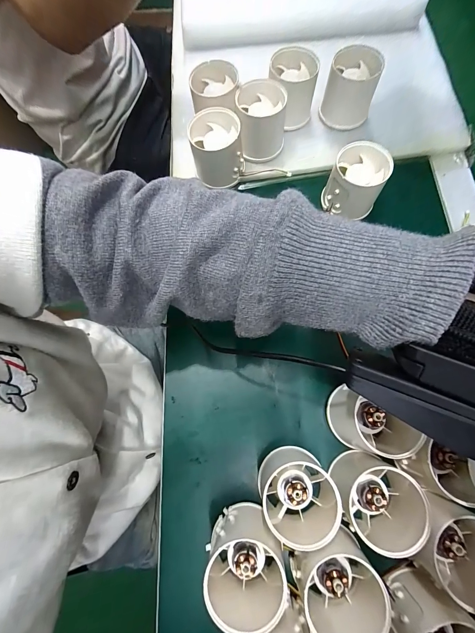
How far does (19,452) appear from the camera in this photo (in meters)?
0.17

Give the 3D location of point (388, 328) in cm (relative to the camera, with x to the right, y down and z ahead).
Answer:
(7.1, 0.6, 13.0)

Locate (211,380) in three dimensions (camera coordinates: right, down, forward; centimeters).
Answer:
(-2.5, 6.1, 26.4)

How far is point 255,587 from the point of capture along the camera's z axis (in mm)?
204

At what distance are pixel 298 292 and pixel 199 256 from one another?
55mm

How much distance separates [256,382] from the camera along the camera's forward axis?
0.26 m

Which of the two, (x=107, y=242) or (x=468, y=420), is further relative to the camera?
(x=107, y=242)

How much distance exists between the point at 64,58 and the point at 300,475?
0.65 metres

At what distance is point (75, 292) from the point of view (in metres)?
0.17

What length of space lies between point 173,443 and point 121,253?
0.18 meters

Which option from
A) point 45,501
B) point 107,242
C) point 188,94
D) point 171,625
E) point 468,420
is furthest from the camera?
point 188,94

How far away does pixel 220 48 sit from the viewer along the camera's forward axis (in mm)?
365

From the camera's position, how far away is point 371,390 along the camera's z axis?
130 mm

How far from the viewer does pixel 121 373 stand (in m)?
0.37

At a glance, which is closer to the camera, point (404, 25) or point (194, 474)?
point (194, 474)

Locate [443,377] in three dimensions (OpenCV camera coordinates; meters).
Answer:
(0.086, 0.025, 0.116)

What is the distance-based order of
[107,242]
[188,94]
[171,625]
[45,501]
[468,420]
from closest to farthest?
[468,420], [107,242], [45,501], [171,625], [188,94]

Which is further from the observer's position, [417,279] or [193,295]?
[193,295]

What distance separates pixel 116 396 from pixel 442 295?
346 millimetres

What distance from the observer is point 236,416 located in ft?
0.84

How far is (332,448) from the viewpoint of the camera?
239 millimetres

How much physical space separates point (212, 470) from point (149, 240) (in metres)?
0.20

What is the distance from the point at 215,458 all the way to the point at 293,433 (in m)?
0.07
